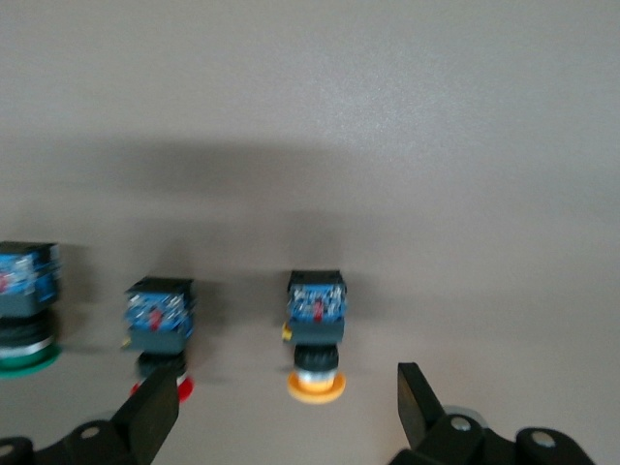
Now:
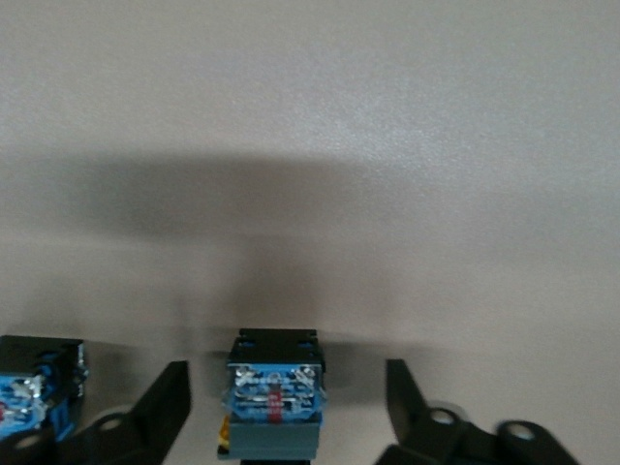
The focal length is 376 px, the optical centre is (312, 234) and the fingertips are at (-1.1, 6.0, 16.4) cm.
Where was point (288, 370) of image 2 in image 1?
[325, 290]
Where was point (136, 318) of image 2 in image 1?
[226, 265]
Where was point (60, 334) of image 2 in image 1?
[179, 276]
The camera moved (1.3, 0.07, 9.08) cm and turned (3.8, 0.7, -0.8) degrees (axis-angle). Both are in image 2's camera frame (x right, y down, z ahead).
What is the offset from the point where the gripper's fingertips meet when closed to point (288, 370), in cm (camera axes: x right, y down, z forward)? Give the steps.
In image 1: (325, 290)
Lens distortion: small
With the camera's turn undone = (325, 290) rotated by (-3.8, -0.7, 0.8) degrees = (320, 316)
Disparity in y = 316 - 370 = -54 px
Pixels from centre = 316 - 234 = 82 px
Depth = (focal length × move down - pixels from centre × move ahead) / disparity = (376 × 0.07 - 82 × 9.08) / (-54) = (26.32 - 744.56) / (-54) = -718.24 / (-54) = 13.3 cm
Right of the camera = (x - centre x) × depth / focal length = (288 - 312) × 13.3 / 376 = -0.8 cm
Down from the camera = (y - centre y) × depth / focal length = (370 - 234) × 13.3 / 376 = 4.8 cm
From the fingertips = (right, down, depth) - fingertips = (-0.8, 4.8, 13.3) - (-1.1, 6.0, 16.4) = (0.3, -1.2, -3.1) cm
Is that point where the fingertips would close? maybe
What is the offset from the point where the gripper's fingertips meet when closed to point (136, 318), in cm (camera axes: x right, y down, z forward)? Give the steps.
In image 1: (226, 265)
Lens distortion: small
With the camera's turn undone = (226, 265) rotated by (-3.8, -0.7, 0.8) degrees = (220, 289)
Disparity in x = 220 - 136 = 84 px
Pixels from centre = 220 - 312 = -92 px
Depth = (focal length × move right - pixels from centre × move ahead) / disparity = (376 × 1.3 - (-92) × 9.08) / 84 = (488.8 - (-835.36)) / 84 = 1324.16 / 84 = 15.8 cm
Right of the camera = (x - centre x) × depth / focal length = (136 - 312) × 15.8 / 376 = -7.4 cm
Down from the camera = (y - centre y) × depth / focal length = (318 - 234) × 15.8 / 376 = 3.5 cm
From the fingertips = (right, down, depth) - fingertips = (-7.4, 3.5, 15.8) - (-1.1, 6.0, 16.4) = (-6.3, -2.5, -0.6) cm
Is that point where the fingertips would close? no
